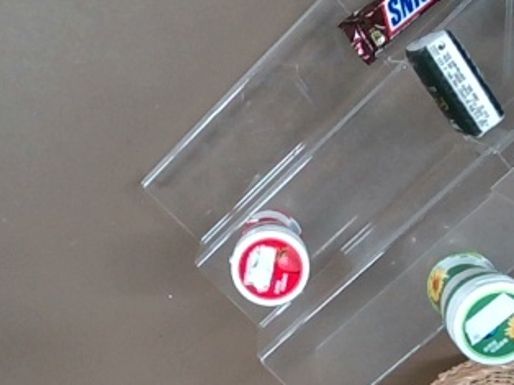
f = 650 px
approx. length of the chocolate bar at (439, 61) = 7.3 cm
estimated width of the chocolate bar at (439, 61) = 3.1 cm
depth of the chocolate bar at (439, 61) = 40.9 cm
